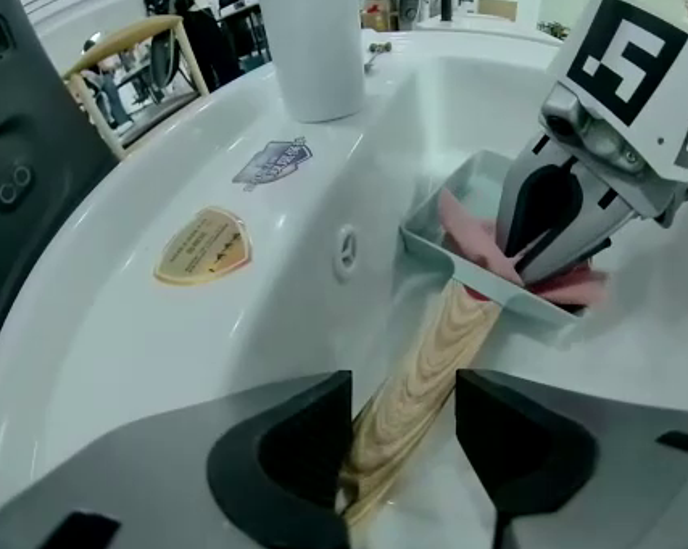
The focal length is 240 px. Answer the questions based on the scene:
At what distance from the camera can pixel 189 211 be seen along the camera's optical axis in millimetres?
105

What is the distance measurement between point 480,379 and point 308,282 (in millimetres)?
74

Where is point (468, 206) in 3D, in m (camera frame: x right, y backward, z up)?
(0.136, -0.240, 0.076)

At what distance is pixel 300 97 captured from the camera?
120 mm

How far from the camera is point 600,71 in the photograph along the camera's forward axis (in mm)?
49

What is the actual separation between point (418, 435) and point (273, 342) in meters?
0.067

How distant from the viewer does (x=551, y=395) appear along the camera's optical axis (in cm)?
5.0

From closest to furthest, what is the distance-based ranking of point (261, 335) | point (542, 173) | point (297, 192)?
point (261, 335) < point (297, 192) < point (542, 173)

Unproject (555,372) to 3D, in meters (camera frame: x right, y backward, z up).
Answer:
(0.159, -0.139, -0.083)

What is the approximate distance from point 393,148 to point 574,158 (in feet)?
0.406

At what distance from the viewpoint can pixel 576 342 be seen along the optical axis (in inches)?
5.65

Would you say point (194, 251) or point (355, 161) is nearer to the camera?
point (194, 251)

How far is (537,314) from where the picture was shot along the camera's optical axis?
0.446ft

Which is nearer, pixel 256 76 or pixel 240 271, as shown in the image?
pixel 240 271

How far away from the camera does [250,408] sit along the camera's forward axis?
71 millimetres

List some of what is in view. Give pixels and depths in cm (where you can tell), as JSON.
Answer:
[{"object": "pan", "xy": [434, 243]}, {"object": "handle", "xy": [427, 359], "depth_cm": 10.6}, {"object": "white column", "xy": [310, 2]}]

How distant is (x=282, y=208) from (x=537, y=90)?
0.315 meters

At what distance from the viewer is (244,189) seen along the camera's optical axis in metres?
0.106
